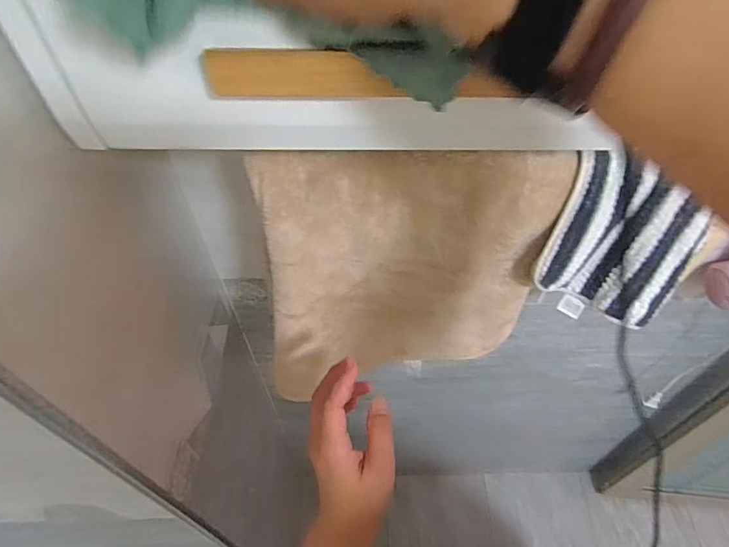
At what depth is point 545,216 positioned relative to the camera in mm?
435

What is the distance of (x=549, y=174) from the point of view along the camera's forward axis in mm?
407

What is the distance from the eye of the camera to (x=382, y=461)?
1.158ft

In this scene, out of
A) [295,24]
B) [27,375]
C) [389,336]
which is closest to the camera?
[295,24]

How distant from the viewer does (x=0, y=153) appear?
28.1 cm

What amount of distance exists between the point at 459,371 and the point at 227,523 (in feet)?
1.626

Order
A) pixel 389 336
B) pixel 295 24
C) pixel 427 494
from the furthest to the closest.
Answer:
pixel 427 494 → pixel 389 336 → pixel 295 24

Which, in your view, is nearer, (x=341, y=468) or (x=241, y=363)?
(x=341, y=468)

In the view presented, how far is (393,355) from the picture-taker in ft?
1.985

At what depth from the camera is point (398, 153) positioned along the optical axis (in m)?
0.396

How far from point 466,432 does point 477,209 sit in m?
1.137

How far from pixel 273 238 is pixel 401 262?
0.138m

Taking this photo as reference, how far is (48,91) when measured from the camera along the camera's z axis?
0.961ft

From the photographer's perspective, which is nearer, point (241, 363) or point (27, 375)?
point (27, 375)

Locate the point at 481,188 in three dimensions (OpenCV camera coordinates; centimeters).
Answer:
(11.0, -7.9, 41.5)

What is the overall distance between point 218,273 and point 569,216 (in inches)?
18.77

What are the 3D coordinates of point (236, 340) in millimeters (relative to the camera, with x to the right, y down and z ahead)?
(-206, 109, 744)

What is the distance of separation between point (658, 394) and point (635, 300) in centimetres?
55.6

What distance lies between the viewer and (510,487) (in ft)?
4.539

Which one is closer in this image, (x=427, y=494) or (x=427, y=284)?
(x=427, y=284)

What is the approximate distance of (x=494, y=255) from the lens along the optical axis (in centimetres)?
47.9

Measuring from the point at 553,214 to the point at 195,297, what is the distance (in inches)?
17.25

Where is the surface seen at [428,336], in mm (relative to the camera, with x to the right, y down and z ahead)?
(84, 81, 578)
